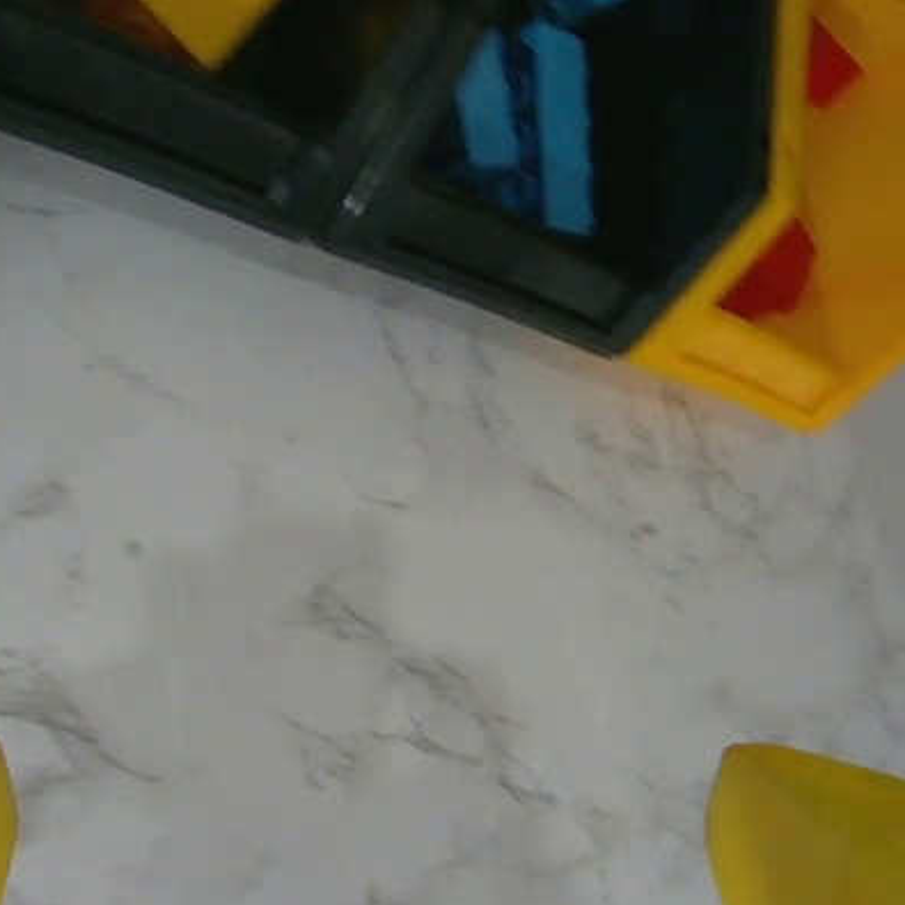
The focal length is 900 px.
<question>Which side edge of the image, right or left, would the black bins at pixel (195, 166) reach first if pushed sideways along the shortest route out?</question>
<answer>left</answer>
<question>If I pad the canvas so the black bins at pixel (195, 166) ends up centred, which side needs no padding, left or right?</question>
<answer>right</answer>
